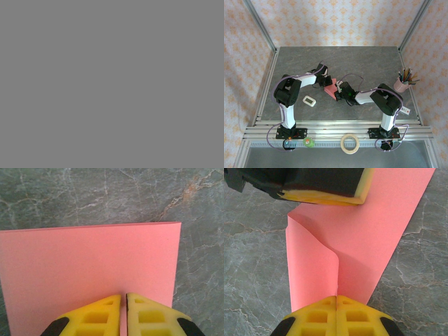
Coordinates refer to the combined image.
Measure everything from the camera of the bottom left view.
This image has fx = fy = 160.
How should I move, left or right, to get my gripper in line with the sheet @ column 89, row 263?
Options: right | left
left
